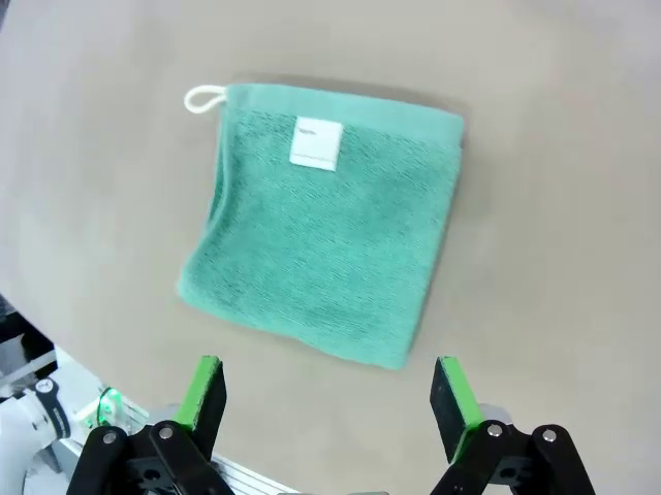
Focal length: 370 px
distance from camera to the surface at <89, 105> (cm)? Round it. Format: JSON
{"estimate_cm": 32}
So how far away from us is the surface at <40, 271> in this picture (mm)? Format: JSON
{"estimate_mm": 411}
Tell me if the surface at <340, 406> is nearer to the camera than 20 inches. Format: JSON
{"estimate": true}
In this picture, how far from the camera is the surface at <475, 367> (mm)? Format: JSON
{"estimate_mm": 251}
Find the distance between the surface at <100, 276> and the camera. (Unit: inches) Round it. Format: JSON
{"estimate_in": 14}
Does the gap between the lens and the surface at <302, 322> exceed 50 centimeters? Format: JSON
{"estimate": false}
